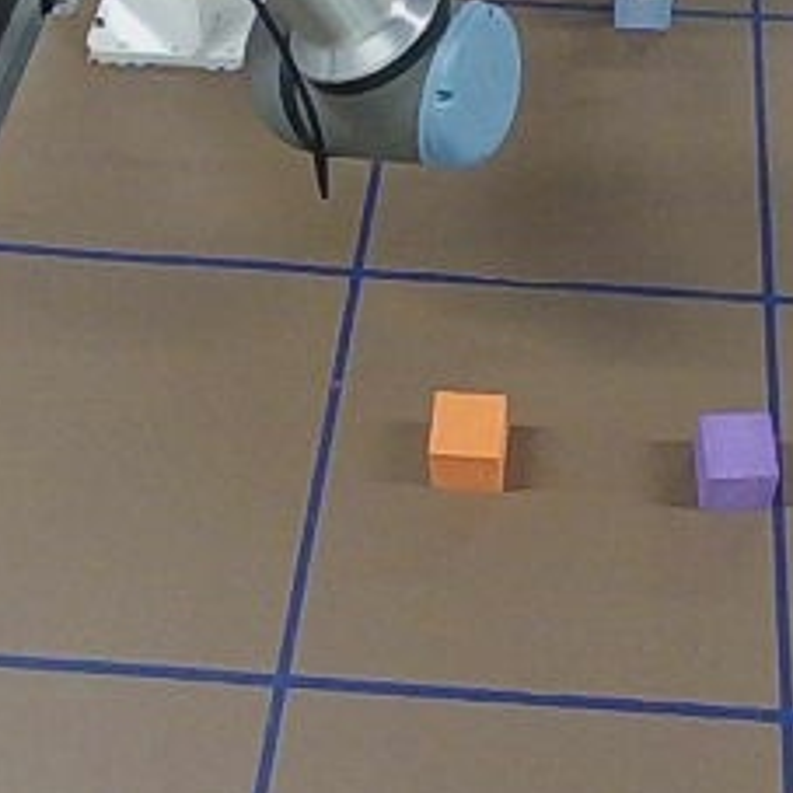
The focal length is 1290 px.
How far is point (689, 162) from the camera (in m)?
1.328
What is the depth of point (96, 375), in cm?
118.3
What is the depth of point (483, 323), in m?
1.215
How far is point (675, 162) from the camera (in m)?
1.328
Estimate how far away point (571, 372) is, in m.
1.183
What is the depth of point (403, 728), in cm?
99.6
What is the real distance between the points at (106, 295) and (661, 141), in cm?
57.7
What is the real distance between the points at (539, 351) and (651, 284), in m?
0.134
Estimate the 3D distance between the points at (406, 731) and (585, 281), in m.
0.456
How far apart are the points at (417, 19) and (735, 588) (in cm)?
53.1
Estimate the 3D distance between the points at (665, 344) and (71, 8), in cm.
78.2
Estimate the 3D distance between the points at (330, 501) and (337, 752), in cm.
21.6
